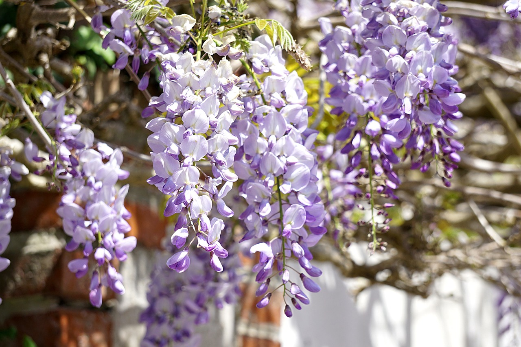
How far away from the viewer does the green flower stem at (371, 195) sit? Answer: Looks like 67.7 centimetres.
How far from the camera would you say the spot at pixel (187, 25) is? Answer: Close to 62.8 centimetres.
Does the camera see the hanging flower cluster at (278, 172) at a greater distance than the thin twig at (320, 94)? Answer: No.
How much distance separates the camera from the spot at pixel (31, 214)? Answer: Around 90.2 centimetres.
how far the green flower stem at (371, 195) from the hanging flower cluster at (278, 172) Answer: Roughly 9.4 centimetres in a straight line.
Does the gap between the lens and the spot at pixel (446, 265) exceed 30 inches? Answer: Yes.
